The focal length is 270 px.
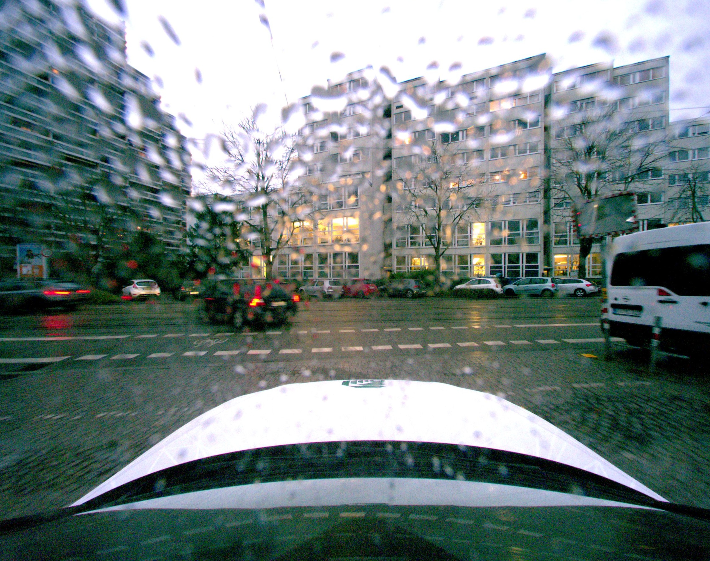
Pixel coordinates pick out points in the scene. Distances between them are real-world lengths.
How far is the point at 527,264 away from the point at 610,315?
1092 inches

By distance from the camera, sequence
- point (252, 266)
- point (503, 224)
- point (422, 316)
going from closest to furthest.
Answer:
point (422, 316) < point (503, 224) < point (252, 266)

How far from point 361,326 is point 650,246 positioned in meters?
6.86

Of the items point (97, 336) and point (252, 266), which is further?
point (252, 266)

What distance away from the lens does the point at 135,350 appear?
20.8 ft

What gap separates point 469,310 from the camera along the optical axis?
12.2m

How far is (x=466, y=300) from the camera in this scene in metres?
17.8

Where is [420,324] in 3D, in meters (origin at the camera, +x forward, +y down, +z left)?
(8.82, 1.50, -1.99)

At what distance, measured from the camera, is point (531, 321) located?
9.24 metres

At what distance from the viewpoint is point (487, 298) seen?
18865 mm

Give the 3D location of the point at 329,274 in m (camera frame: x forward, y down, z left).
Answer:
(29.24, -0.45, 3.41)

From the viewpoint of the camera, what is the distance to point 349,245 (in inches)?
1113

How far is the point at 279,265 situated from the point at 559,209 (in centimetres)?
3423

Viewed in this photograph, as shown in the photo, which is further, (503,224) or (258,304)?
(503,224)

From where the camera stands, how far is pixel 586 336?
282 inches

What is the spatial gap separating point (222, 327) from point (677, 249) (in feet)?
35.9

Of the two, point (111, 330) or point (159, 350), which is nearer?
point (159, 350)

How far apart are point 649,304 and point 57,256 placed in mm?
27785

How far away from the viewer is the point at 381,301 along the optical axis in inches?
679

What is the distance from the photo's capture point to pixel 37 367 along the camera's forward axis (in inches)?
213

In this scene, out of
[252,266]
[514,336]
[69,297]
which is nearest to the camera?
[514,336]

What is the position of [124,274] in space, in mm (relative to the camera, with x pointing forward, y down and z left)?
(23758, -415, 21063)

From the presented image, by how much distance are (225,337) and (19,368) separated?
11.9 feet
